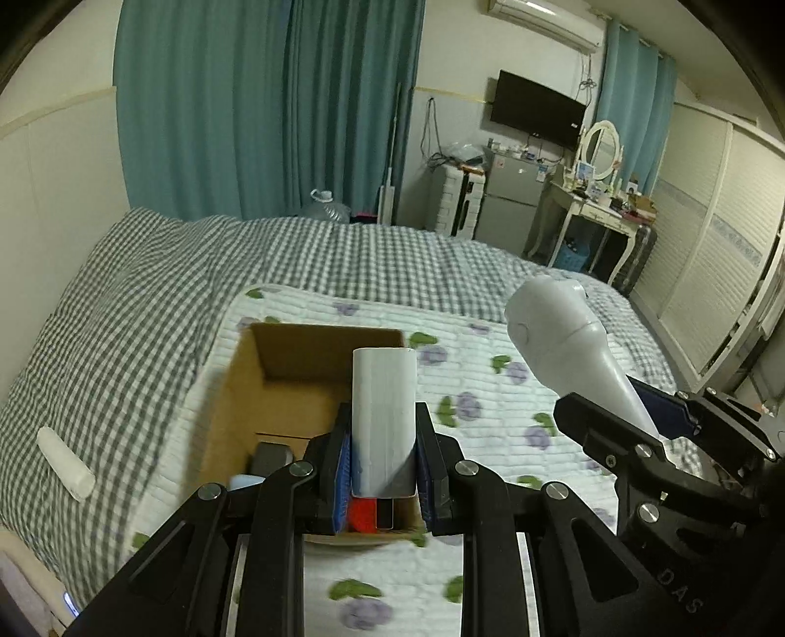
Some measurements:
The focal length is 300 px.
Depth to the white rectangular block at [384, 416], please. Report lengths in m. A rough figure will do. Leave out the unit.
0.10
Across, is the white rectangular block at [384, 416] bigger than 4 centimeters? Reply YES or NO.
NO
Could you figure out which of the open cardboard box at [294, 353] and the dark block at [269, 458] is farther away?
open cardboard box
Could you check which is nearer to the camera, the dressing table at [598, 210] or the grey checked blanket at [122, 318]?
grey checked blanket
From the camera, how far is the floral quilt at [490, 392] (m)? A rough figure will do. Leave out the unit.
0.43
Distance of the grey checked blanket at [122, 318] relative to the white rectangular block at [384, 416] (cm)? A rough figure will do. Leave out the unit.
48
